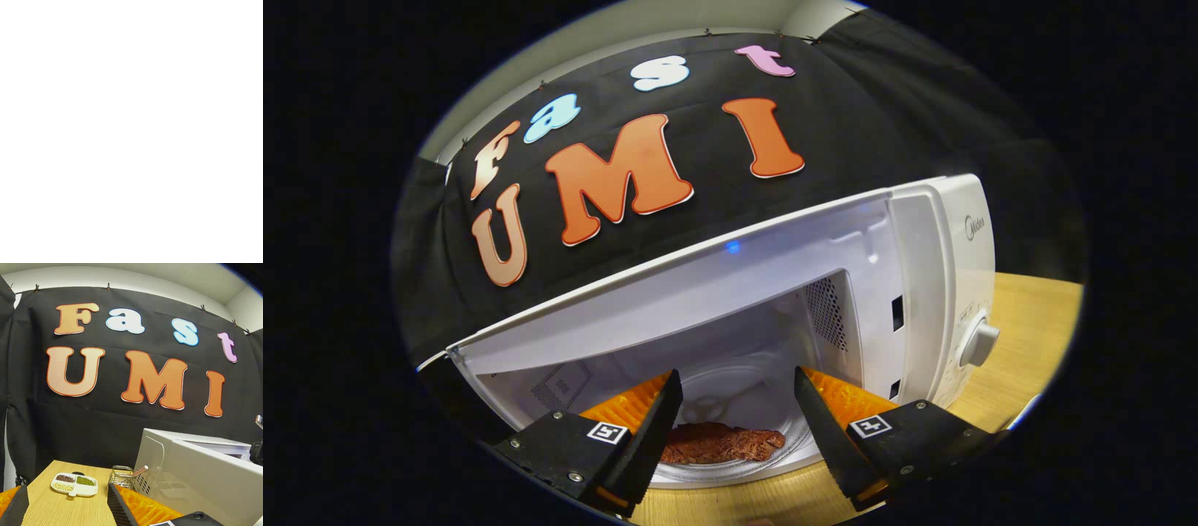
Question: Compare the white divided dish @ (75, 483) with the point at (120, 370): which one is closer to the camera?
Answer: The white divided dish @ (75, 483).

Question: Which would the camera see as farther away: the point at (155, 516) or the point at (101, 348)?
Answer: The point at (101, 348).

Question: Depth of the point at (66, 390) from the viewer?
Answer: Around 80.3 cm.

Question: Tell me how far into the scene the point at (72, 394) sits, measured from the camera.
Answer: Around 80.7 cm.

